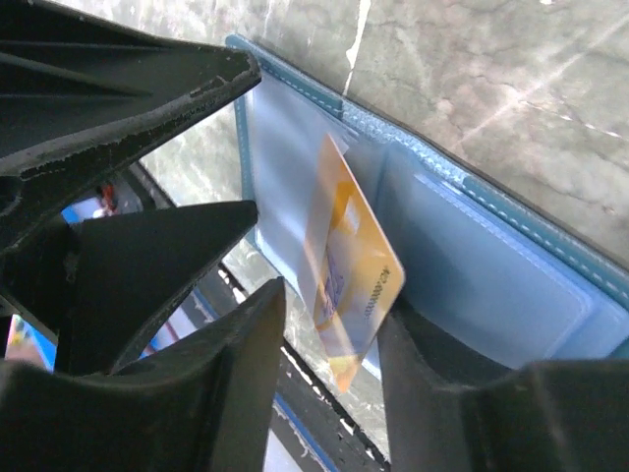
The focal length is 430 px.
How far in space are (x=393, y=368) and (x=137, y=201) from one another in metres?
0.290

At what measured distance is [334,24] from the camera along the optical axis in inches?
4.83

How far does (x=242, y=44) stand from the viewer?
0.160 meters

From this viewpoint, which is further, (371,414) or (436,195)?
(371,414)

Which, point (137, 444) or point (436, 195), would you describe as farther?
point (436, 195)

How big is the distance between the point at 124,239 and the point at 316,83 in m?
0.107

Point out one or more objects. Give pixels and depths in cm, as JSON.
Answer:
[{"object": "yellow-gold card", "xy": [354, 265], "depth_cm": 13.4}]

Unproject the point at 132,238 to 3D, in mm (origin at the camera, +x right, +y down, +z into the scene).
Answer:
(-76, 1, 185)

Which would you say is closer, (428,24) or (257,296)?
(428,24)

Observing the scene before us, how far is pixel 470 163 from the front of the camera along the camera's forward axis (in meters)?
0.107

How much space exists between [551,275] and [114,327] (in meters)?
0.149

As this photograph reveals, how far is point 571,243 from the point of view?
9.2cm

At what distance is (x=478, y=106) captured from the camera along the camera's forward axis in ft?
0.323

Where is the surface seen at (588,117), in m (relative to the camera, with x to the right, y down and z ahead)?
(0.055, -0.024, 0.081)

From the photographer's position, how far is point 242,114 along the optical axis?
169 millimetres

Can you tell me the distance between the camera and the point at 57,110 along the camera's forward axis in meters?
0.109

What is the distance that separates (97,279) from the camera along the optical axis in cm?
17.4

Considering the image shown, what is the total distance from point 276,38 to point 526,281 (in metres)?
0.111
